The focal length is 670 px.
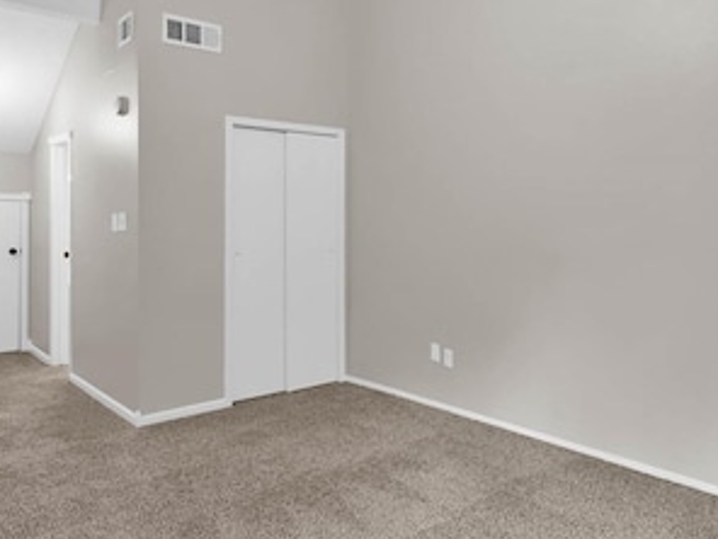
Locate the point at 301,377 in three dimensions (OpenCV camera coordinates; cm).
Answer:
(-37, 77, 510)

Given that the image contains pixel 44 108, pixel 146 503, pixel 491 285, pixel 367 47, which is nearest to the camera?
pixel 146 503

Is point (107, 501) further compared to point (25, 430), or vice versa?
point (25, 430)

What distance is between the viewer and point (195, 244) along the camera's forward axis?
15.0 ft

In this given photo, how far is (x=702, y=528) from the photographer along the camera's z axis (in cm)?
272

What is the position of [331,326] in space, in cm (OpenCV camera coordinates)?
(-17, 42, 523)

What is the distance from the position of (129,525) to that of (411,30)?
3.32 m

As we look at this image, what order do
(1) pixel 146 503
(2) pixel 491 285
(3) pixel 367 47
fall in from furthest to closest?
(3) pixel 367 47, (2) pixel 491 285, (1) pixel 146 503

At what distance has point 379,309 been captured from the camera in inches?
195

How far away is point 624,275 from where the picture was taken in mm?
3320

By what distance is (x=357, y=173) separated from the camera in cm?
508

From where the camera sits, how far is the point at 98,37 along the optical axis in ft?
16.3

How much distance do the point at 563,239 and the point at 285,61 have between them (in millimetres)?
2423

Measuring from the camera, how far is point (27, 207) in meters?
6.96

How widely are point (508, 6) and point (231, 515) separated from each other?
3065mm

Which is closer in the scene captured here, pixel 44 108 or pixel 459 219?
pixel 459 219

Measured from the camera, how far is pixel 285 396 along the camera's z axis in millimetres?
4924

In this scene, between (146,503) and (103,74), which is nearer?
(146,503)

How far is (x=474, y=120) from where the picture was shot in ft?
13.4

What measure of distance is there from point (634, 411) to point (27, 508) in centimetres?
287

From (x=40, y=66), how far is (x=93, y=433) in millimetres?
3123

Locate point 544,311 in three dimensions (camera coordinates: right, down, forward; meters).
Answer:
(1.09, 0.24, 3.76)

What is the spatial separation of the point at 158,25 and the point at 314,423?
2640 millimetres
